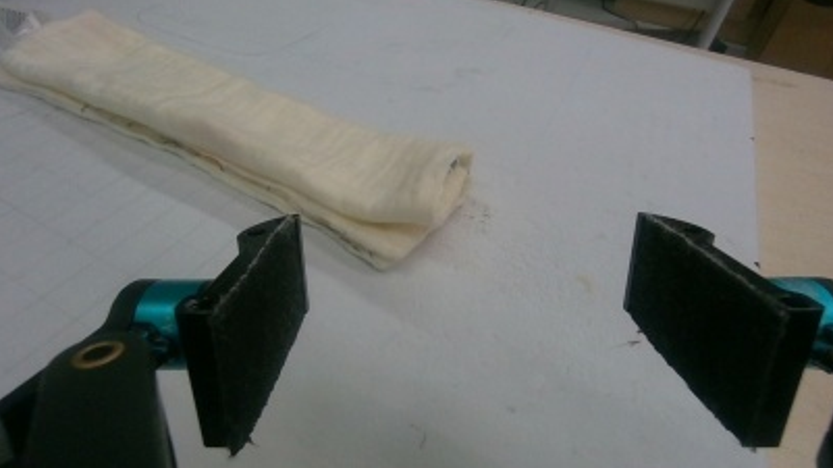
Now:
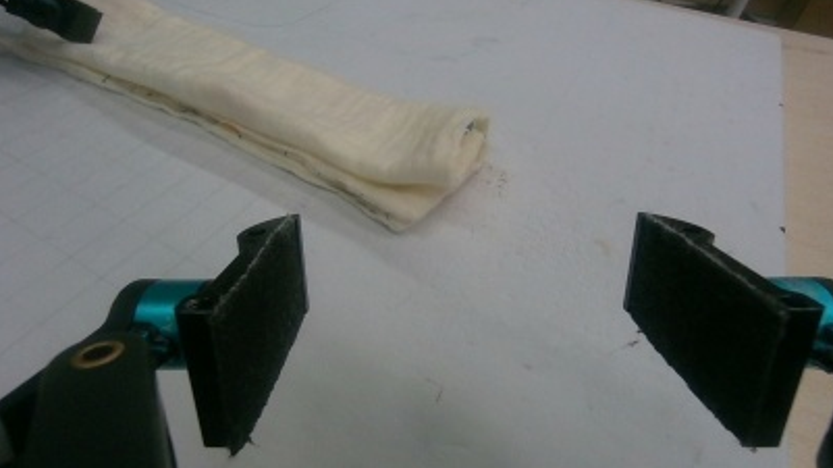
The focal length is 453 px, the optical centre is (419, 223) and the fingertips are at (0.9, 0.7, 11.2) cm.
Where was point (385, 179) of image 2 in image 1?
[368, 218]
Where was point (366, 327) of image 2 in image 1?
[350, 369]
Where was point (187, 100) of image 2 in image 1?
[169, 133]
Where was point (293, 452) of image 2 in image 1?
out of view
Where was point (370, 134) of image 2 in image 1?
[354, 170]
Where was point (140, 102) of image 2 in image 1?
[120, 133]
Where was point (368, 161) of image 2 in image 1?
[352, 198]
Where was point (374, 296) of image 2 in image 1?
[358, 337]
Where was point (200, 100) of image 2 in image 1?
[182, 133]
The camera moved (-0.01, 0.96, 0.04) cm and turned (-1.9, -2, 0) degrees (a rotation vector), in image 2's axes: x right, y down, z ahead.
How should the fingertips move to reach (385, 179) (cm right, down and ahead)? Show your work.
Match in image 1: (368, 218)
Lens distortion: small
With the camera's turn undone = (368, 218) rotated by (1.9, 2, 0) degrees = (384, 203)
Parallax in y = 203 - 179 = 24 px
Pixels from centre = 203 - 223 = -20 px
Depth = (focal length * move down - pixels from centre * move ahead) / parallax = (453 * 0.96 - (-20) * 0.04) / 24 = (434.88 - (-0.8)) / 24 = 435.68 / 24 = 18.2 cm
Right of the camera = (x - centre x) * depth / focal length = (385 - 419) * 18.2 / 453 = -1.4 cm
Down from the camera = (y - centre y) * depth / focal length = (179 - 223) * 18.2 / 453 = -1.8 cm
Offset = (right, down, depth) - fingertips = (-1.4, -1.8, 18.2) - (0.9, 0.7, 11.2) = (-2.3, -2.5, 7.0) cm
Is that point where the fingertips would close? no
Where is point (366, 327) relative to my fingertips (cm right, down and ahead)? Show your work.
Match in image 1: (350, 369)
Lens distortion: small
With the camera's turn undone = (350, 369) rotated by (1.9, 2, 0) degrees = (367, 352)
Parallax in y = 352 - 327 = 25 px
Pixels from centre = 352 - 223 = 129 px
Depth = (focal length * move down - pixels from centre * move ahead) / parallax = (453 * 0.96 - 129 * 0.04) / 25 = (434.88 - 5.16) / 25 = 429.72 / 25 = 17.2 cm
Right of the camera = (x - centre x) * depth / focal length = (366 - 419) * 17.2 / 453 = -2.0 cm
Down from the camera = (y - centre y) * depth / focal length = (327 - 223) * 17.2 / 453 = 3.9 cm
Offset = (right, down, depth) - fingertips = (-2.0, 3.9, 17.2) - (0.9, 0.7, 11.2) = (-2.9, 3.2, 6.0) cm
Is that point where the fingertips would close? no
